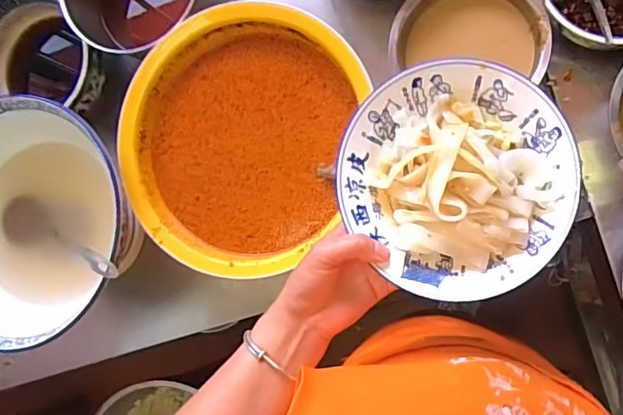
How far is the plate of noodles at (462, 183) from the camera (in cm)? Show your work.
Endpoints: (334, 180), (582, 180)
Actual size ≈ 20.9 cm
Size in pixels = 582 - 334 = 248 px
Focal length ≈ 520 px
Distance = focal length * actual size / size in pixels = 520 * 20.9 / 248 = 43.8 cm
